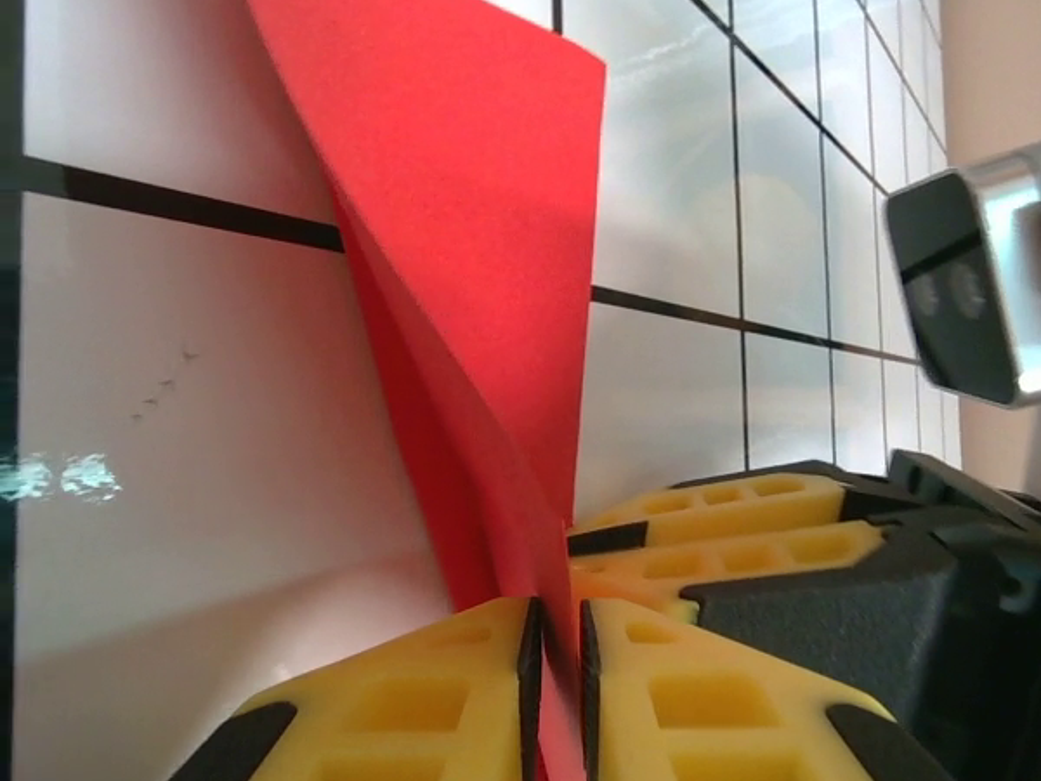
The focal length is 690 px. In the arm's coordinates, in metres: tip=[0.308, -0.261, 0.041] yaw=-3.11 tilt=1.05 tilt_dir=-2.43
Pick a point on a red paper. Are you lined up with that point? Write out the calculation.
Red paper: at (453, 115)
Going straight down, the gripper lands at: (562, 628)
Gap right in the picture: about 0.005 m, after correcting for the viewing angle (in raw pixels, the point is left of the landing spot)
Gap up in the picture: about 0.085 m
Picture right, in the arm's axes = (cos(yaw), sin(yaw)) = (cos(-3.11), sin(-3.11)) = (-1.000, -0.032)
Picture up, in the arm's axes = (-sin(yaw), cos(yaw)) = (0.032, -1.000)
Move = gap right * picture right + gap up * picture up = 0.005 * (-1.000, -0.032) + 0.085 * (0.032, -1.000) = (-0.002, -0.085) m
Target = tip + move = (0.308, -0.261) + (-0.002, -0.085) = (0.306, -0.346) m
Length of the move = sqrt((-0.002)^2 + (-0.085)^2) = 0.085 m
Lined up (within 0.02 m)? 0.085 >= 0.02, so no
